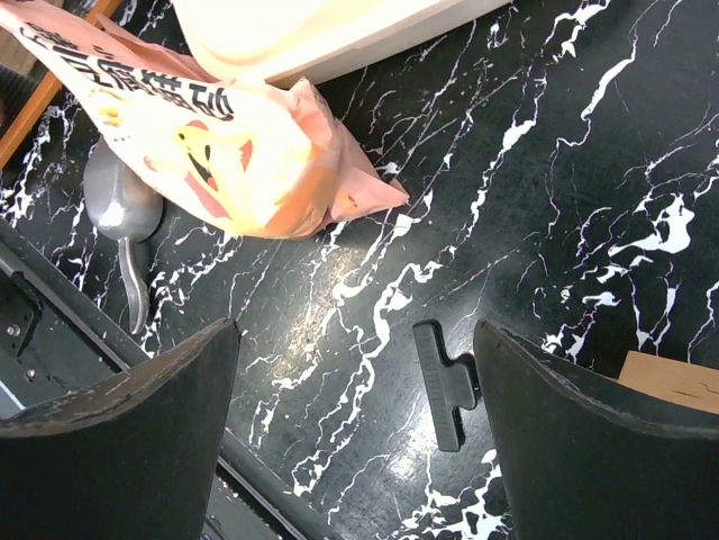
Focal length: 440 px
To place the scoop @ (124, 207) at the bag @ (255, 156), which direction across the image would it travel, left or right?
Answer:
right
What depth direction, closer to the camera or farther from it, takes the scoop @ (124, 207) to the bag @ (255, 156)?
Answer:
closer
